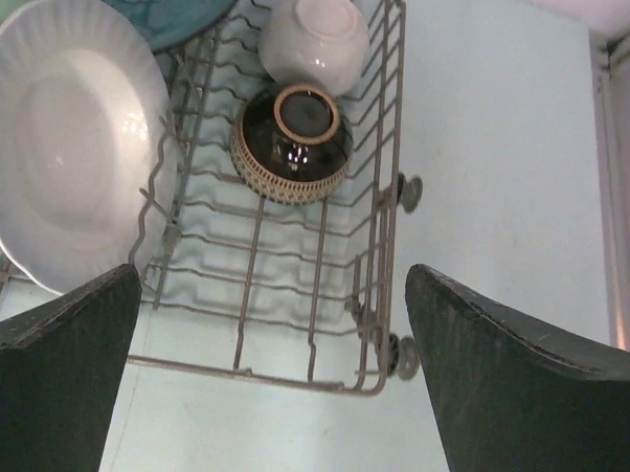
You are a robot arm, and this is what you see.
[request] gap between jaw tips and the small wheel at (409, 192) (centimeters)? No need to be exact. Reply in plain English.
[reply] Straight-line range from the fingertips to the small wheel at (409, 192): 22 cm.
[request] Compute the lateral displacement of the white plate at (71, 138) from the center of the fingertips. I need it in centimeters. No need to be exact. Reply in plain English.
[reply] Measured sideways from the fingers, the position of the white plate at (71, 138) is 13 cm to the left.
[request] In the approach direction, what's the distance between the fingertips and the brown bowl at (291, 142) (centimeters)? No need to be exact. Reply in plain English.
[reply] The remaining forward travel before the fingers are even with the brown bowl at (291, 142) is 19 cm.
[request] Is the white plate at (71, 138) still farther away than 30 cm along the line the tool tip is pointing? (yes/no)
[reply] no
[request] left or right of the jaws: the brown bowl at (291, 142)
Reply in plain English.
[reply] To bring the tool in line with the brown bowl at (291, 142), nudge it right.
